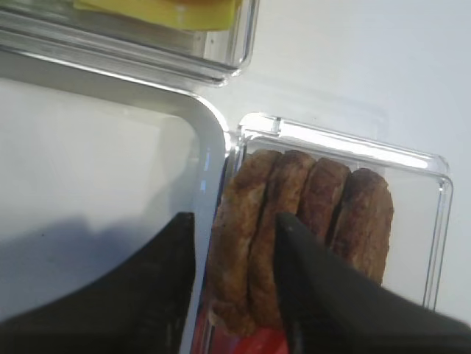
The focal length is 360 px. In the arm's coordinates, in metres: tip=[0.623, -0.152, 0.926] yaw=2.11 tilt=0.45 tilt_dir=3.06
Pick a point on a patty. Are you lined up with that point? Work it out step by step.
Patty: at (234, 226)
Where the gripper would land: (215, 224)
Error right in the image ≈ 0.008 m
Error up in the image ≈ -0.001 m
Image right, in the arm's axes = (cos(yaw), sin(yaw)) = (cos(2.11), sin(2.11)) = (-0.513, 0.858)
Image up, in the arm's axes = (-sin(yaw), cos(yaw)) = (-0.858, -0.513)
Move = error right × image right + error up × image up = 0.008 × (-0.513, 0.858) + (-0.001) × (-0.858, -0.513) = (-0.003, 0.007) m
Goal = tip + move = (0.623, -0.152) + (-0.003, 0.007) = (0.620, -0.145) m
Distance to move = √((-0.003)² + 0.007²) = 0.008 m
Lined up (within 0.02 m)? 0.008 < 0.02, so yes
